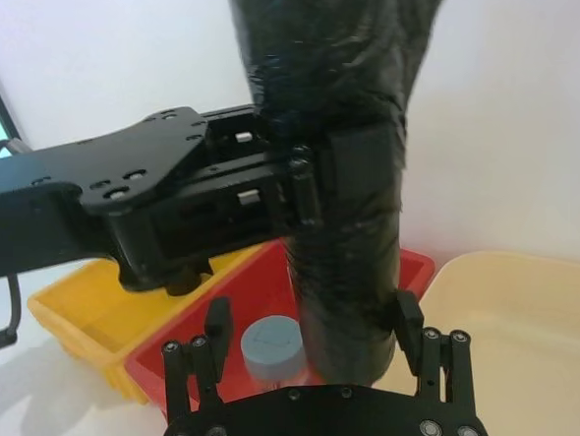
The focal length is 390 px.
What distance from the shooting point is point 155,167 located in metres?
0.116

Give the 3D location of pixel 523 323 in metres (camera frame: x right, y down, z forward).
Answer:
(0.222, 0.100, 0.360)

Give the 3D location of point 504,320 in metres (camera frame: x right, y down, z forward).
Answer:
(0.208, 0.099, 0.368)

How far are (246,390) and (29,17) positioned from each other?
0.626 meters

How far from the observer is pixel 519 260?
0.342m

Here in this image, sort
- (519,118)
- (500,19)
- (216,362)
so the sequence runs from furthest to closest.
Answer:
(519,118) > (500,19) > (216,362)

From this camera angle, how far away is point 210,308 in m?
0.157

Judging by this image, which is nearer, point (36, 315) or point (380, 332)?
point (380, 332)

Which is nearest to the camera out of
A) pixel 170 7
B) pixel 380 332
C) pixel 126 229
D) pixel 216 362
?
pixel 126 229

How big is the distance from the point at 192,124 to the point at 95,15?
47.5 cm

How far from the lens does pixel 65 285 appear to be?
434mm

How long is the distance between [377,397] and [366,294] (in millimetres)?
44

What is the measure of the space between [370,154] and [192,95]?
431mm

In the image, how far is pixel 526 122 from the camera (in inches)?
11.80

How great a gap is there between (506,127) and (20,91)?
795mm

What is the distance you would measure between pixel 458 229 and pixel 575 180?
10.5 cm

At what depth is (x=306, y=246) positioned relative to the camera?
0.408ft

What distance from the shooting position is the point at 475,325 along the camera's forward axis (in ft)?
1.222

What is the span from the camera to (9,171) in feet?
0.460

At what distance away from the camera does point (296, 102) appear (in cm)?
9.9

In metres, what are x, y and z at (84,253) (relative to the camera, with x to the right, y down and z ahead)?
(-0.070, 0.012, 0.131)

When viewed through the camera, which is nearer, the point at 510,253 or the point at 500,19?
the point at 500,19
